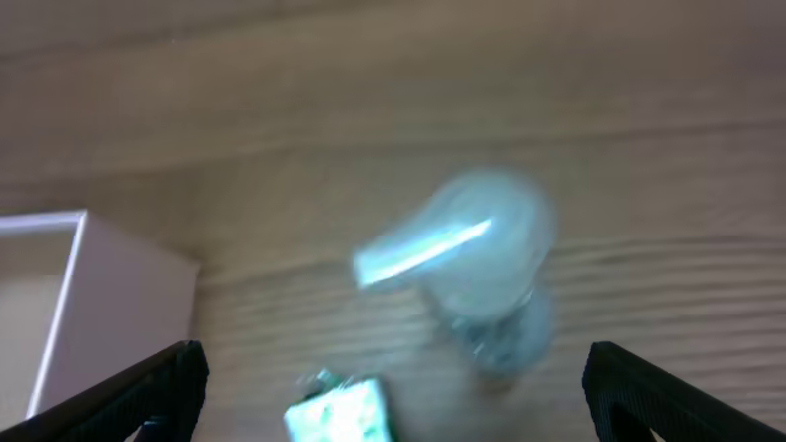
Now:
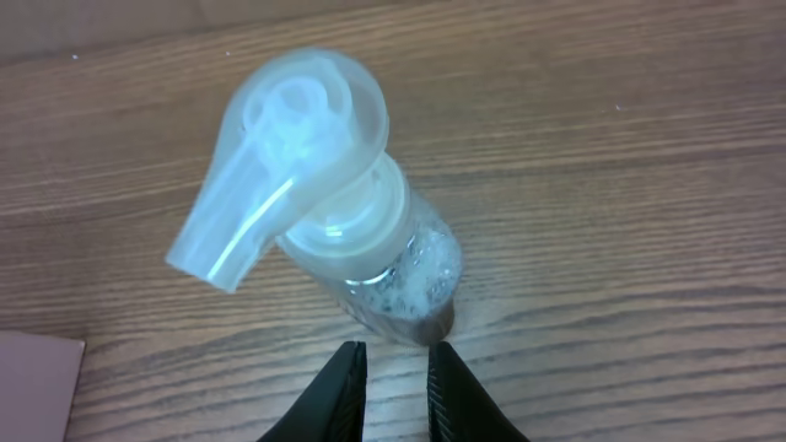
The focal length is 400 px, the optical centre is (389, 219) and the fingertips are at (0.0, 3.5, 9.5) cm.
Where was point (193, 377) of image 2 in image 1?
[285, 294]
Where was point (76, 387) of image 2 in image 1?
[195, 297]
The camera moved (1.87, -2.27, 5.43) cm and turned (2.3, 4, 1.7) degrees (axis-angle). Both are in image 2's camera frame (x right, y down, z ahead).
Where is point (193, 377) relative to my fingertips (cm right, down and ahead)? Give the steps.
Same point in image 1: (285, 294)
Lens distortion: small
Without the rotation = (285, 294) rotated by (-2.3, -4, -1.7) degrees = (256, 316)
Disparity in x = 256 − 193 = 63 px
Pixels from centre = 256 − 389 = -133 px
Depth = (focal length × move right − pixels from centre × move ahead) / disparity = (400 × 1.87 − (-133) × 5.43) / 63 = (748 − (-722.19)) / 63 = 1470.19 / 63 = 23.3 cm
Right of the camera = (x − centre x) × depth / focal length = (193 − 389) × 23.3 / 400 = -11.4 cm
Down from the camera = (y − centre y) × depth / focal length = (377 − 219) × 23.3 / 400 = 9.2 cm
From the fingertips = (right, down, depth) − fingertips = (-11.4, 9.2, 23.3) − (0.0, 3.5, 9.5) = (-11.4, 5.7, 13.8) cm
If I closed now, would that point be between the fingertips? no
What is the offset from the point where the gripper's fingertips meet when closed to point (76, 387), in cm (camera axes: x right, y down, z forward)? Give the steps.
Same point in image 1: (195, 297)
Lens distortion: small
Without the rotation = (195, 297) rotated by (-2.3, -4, -1.7) degrees = (160, 324)
Disparity in x = 160 − 76 = 84 px
Pixels from centre = 160 − 389 = -229 px
Depth = (focal length × move right − pixels from centre × move ahead) / disparity = (400 × 1.87 − (-229) × 5.43) / 84 = (748 − (-1243.47)) / 84 = 1991.47 / 84 = 23.7 cm
Right of the camera ≈ -18.8 cm
Down from the camera ≈ 10.1 cm
From the fingertips = (right, down, depth) − fingertips = (-18.8, 10.1, 23.7) − (0.0, 3.5, 9.5) = (-18.8, 6.6, 14.2) cm
If I closed now, would that point be between the fingertips? no
